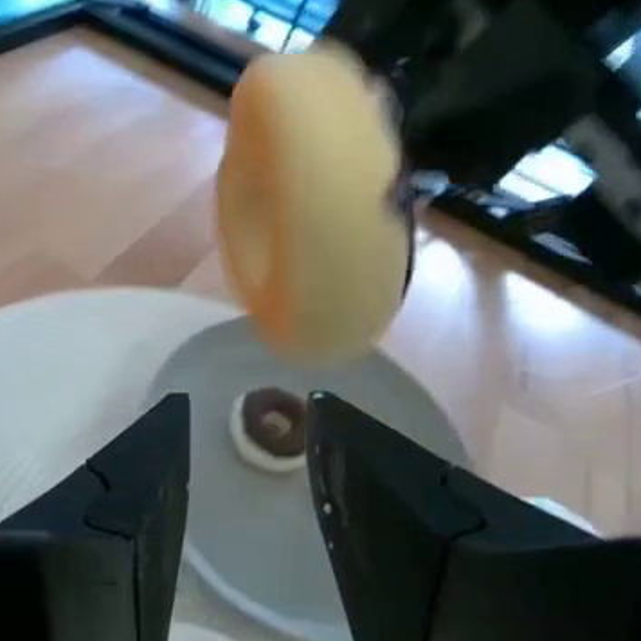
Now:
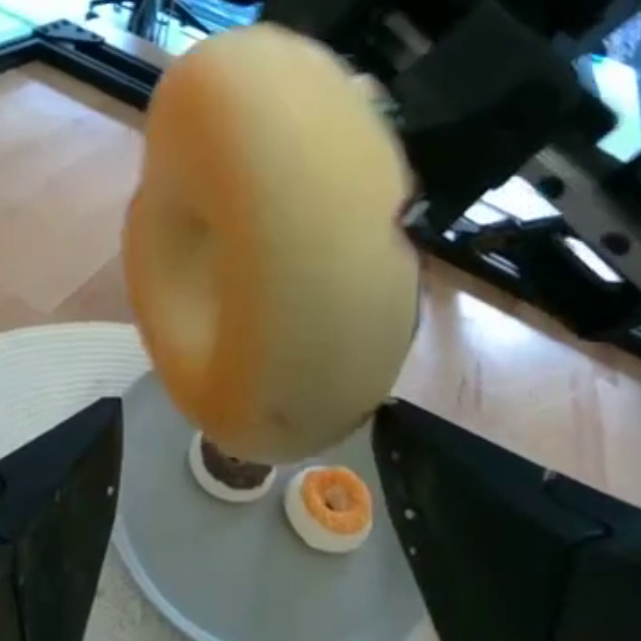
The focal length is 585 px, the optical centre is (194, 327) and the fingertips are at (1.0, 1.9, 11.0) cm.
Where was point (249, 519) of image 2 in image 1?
[291, 491]
